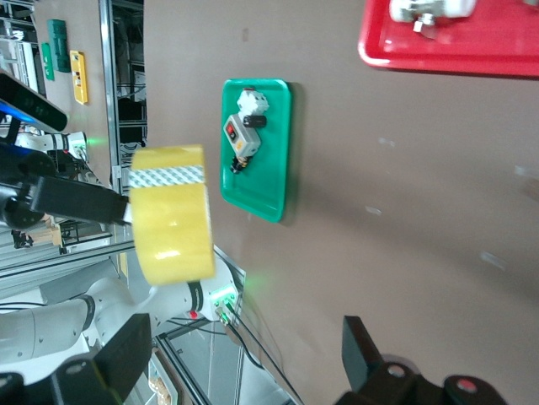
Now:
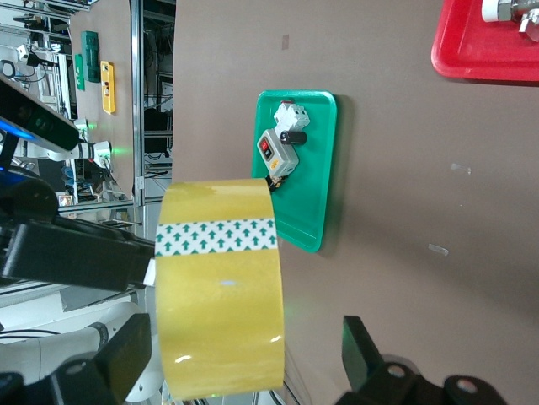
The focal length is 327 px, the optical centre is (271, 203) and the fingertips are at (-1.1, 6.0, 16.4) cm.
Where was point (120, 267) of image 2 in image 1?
[107, 207]
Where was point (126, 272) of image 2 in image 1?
[111, 211]
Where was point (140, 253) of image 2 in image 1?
[120, 200]
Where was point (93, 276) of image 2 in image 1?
[89, 212]
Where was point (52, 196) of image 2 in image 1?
[52, 165]
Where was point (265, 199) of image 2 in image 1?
[198, 153]
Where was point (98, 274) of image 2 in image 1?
[92, 211]
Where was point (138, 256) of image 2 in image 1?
[119, 201]
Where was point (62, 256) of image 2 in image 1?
[68, 198]
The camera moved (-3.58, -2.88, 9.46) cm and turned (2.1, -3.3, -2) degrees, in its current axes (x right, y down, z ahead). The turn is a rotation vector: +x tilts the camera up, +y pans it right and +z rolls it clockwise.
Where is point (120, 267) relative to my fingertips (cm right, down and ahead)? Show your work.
In image 1: (107, 207)
Lens distortion: small
With the camera's turn undone = (107, 207) rotated by (-2.1, 3.3, 2) degrees = (130, 213)
Parallax in y = 213 - 267 = -54 px
Pixels from centre = 213 - 203 = 10 px
Depth = (focal length * move down - pixels from centre * move ahead) / parallax = (327 * (-2.88) - 10 * 9.46) / (-54) = (-941.76 - 94.6) / (-54) = -1036.36 / (-54) = 19.2 cm
Right of the camera = (x - centre x) * depth / focal length = (120 - 271) * 19.2 / 327 = -8.9 cm
Down from the camera = (y - centre y) * depth / focal length = (267 - 203) * 19.2 / 327 = 3.8 cm
Offset = (right, down, depth) - fingertips = (-8.9, 3.8, 19.2) - (-1.1, 6.0, 16.4) = (-7.8, -2.2, 2.8) cm
Would closing now pinch that exact spot? no
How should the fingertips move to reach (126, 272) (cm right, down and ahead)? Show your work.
In image 1: (111, 211)
Lens distortion: small
With the camera's turn undone = (111, 211) rotated by (-2.1, 3.3, 2) degrees = (133, 218)
Parallax in y = 218 - 272 = -54 px
Pixels from centre = 218 - 203 = 15 px
Depth = (focal length * move down - pixels from centre * move ahead) / parallax = (327 * (-2.88) - 15 * 9.46) / (-54) = (-941.76 - 141.9) / (-54) = -1083.66 / (-54) = 20.1 cm
Right of the camera = (x - centre x) * depth / focal length = (126 - 271) * 20.1 / 327 = -8.9 cm
Down from the camera = (y - centre y) * depth / focal length = (272 - 203) * 20.1 / 327 = 4.2 cm
Offset = (right, down, depth) - fingertips = (-8.9, 4.2, 20.1) - (-1.1, 6.0, 16.4) = (-7.8, -1.8, 3.7) cm
Would closing now pinch that exact spot? no
